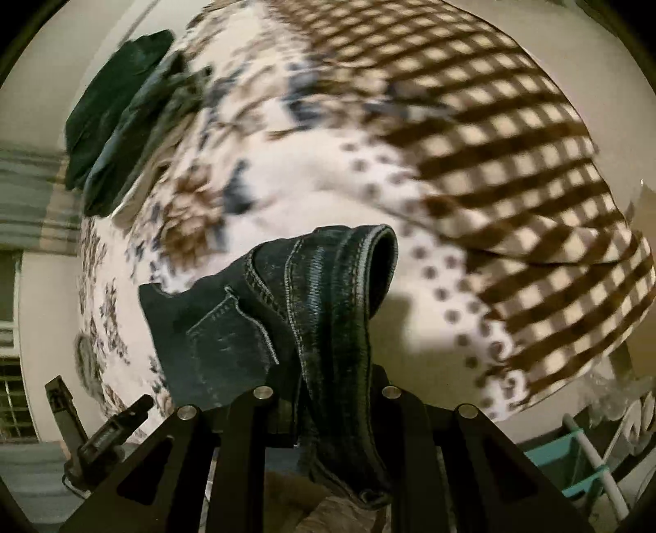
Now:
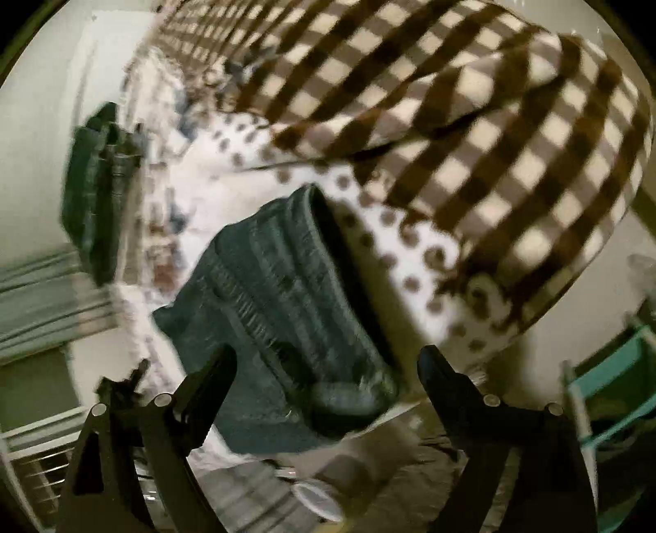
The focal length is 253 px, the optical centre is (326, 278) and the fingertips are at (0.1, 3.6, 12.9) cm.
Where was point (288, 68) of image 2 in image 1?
[459, 141]
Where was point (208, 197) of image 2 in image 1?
[301, 199]
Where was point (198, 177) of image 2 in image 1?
[302, 174]
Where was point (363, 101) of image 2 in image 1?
[500, 209]
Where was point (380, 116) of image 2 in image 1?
[510, 233]
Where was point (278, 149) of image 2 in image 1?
[423, 210]
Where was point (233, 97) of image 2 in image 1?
[390, 125]
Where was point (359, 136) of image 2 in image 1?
[490, 240]
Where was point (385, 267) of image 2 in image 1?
[457, 343]
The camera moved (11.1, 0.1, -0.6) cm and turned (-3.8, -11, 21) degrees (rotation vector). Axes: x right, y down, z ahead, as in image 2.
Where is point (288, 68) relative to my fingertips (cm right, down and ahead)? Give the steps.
Same point in image 1: (459, 141)
Lens distortion: too large to triangulate
Estimated depth ≈ 13.2 cm
Right of the camera ≈ -2.8 cm
Down from the camera ≈ -15.1 cm
Offset = (right, down, depth) - fingertips = (-2.8, -15.1, 13.2) - (0.1, 3.6, 12.9) = (-2.9, -18.7, 0.3) cm
If I closed now, would that point be between the fingertips? no
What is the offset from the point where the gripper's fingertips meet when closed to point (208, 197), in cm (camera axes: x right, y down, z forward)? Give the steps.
Same point in image 1: (301, 199)
Lens distortion: too large to triangulate
Estimated depth ≈ 22.4 cm
Right of the camera ≈ -11.9 cm
Down from the camera ≈ -8.2 cm
Offset = (right, down, depth) - fingertips = (-11.9, -8.2, 22.4) - (0.1, 3.6, 12.9) = (-12.0, -11.8, 9.5) cm
If I closed now, would that point be between the fingertips? no
